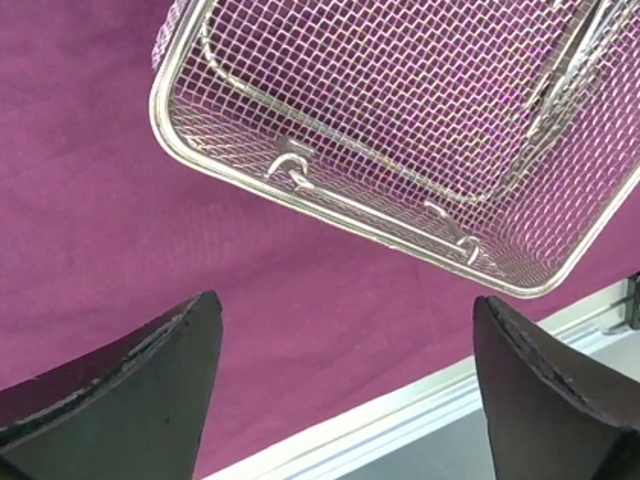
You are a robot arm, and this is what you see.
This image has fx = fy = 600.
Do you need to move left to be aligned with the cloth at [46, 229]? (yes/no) yes
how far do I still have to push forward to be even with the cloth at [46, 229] 102 mm
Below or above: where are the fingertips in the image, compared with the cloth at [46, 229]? below
